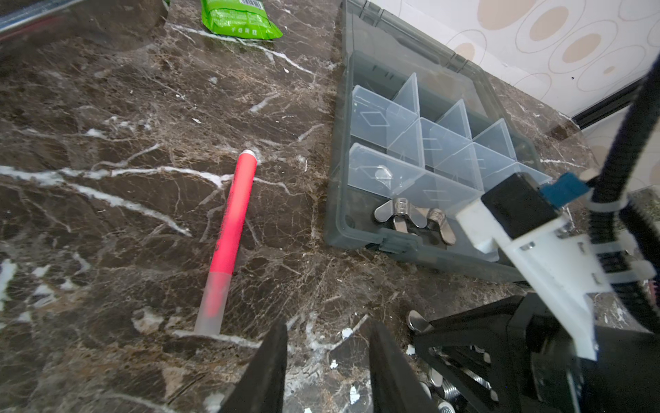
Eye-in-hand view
How far away from the viewer does point column 289, row 397 sit?
Options: 0.102 m | 0.159 m
0.159 m
Which is closer to the camera if you compare point column 339, row 342 and point column 79, row 355?
Options: point column 79, row 355 | point column 339, row 342
point column 79, row 355
is point column 139, row 264 further away than 0.4 m from cam
Options: No | Yes
No
How far does point column 296, row 37 lie from the point of view of this shot?
Options: 0.120 m | 0.190 m | 0.300 m | 0.076 m
0.300 m
